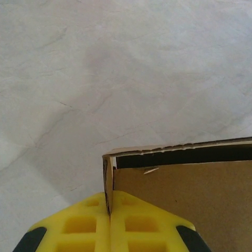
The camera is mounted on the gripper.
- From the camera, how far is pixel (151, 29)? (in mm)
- 352mm.
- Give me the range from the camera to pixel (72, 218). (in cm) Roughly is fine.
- 7cm.
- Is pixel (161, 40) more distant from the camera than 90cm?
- No.
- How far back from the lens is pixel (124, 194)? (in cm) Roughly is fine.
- 9cm.
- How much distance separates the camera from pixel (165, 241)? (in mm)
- 58mm.
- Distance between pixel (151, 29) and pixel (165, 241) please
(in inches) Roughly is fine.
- 14in.
